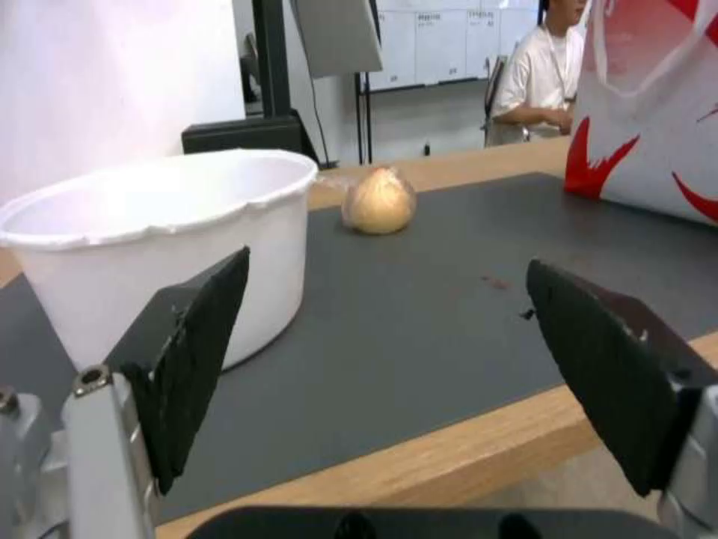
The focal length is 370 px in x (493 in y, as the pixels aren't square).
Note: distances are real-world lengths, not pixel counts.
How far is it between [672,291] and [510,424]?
212mm

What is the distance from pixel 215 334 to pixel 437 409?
6.21 inches

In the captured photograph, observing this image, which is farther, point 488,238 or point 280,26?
point 280,26

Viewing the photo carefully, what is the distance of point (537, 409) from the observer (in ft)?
0.713

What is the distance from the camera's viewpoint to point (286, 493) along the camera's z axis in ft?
0.607

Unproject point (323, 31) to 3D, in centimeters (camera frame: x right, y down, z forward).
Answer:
(-17.2, -90.0, 180.5)

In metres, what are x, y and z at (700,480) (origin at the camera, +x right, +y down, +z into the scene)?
(0.066, 0.030, 0.069)

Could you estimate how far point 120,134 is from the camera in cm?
67.9

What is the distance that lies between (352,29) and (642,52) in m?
1.528

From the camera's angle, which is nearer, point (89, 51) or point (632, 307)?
point (632, 307)

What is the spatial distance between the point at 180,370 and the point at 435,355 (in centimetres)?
20.3

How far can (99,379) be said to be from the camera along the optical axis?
2.84 inches

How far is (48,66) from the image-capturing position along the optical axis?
623 mm

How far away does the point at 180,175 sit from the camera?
0.386 metres

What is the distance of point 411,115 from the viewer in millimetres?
3105

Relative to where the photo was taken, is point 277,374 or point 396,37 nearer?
point 277,374

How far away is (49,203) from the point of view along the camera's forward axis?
0.970 ft

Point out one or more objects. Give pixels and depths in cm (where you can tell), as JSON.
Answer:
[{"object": "baggie", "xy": [380, 201], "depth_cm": 43.7}, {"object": "bowl", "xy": [149, 224]}]
